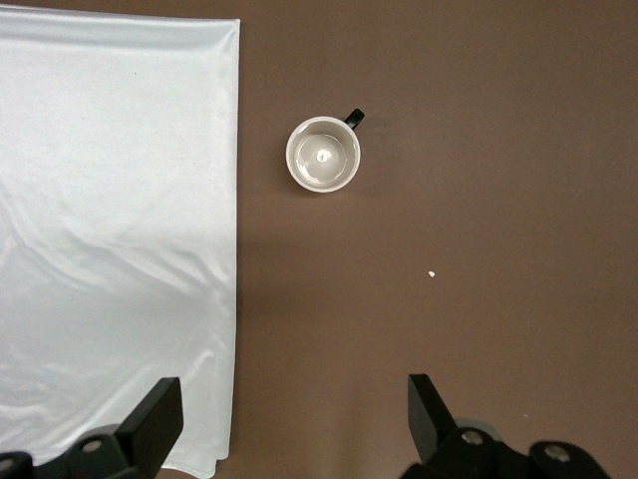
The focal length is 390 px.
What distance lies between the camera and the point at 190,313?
0.601 meters

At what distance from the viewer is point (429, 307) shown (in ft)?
2.002

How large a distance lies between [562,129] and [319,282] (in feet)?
1.417

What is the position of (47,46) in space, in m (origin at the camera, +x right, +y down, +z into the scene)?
(-0.385, -0.273, 0.537)

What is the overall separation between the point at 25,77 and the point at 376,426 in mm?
751

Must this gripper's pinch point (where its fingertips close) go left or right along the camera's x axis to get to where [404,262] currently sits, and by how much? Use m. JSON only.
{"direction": "right", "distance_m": 0.139}

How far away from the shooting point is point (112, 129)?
55.7 centimetres

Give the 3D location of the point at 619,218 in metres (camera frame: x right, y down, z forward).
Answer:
(0.462, -0.036, 0.592)

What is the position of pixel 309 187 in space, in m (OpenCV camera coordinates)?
(-0.015, -0.070, 0.500)

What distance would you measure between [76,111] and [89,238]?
18.5 centimetres

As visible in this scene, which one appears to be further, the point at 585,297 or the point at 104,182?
the point at 585,297

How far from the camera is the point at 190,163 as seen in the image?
0.567m

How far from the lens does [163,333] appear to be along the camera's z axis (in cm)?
60.6

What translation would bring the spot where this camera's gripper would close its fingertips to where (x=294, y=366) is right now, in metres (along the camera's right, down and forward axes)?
(-0.033, 0.143, 0.458)

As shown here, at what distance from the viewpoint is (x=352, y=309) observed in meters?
0.609

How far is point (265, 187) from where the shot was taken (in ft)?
1.898

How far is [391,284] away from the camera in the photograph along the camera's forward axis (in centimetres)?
60.4

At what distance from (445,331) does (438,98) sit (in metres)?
0.359

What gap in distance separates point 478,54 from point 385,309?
403 millimetres

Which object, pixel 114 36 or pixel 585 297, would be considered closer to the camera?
pixel 114 36

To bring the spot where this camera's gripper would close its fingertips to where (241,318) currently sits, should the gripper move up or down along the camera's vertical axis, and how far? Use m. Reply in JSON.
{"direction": "down", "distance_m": 0.063}

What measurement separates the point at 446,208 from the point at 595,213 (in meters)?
0.234

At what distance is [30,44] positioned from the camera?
0.536 meters

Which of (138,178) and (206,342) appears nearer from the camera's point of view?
(138,178)

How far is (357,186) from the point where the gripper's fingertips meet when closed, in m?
0.445
